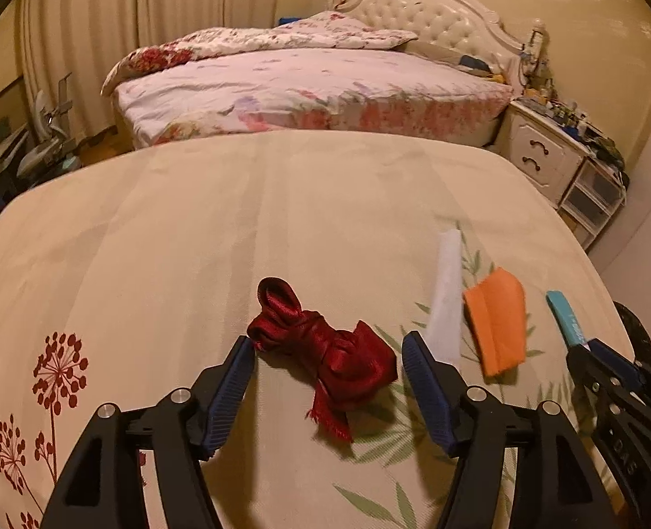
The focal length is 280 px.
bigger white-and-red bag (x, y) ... Can't see any bigger white-and-red bag
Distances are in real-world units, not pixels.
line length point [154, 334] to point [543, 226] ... 31.7 cm
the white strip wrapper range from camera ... 13.6 cm
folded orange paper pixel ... [498, 324]
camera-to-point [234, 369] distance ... 9.0 cm
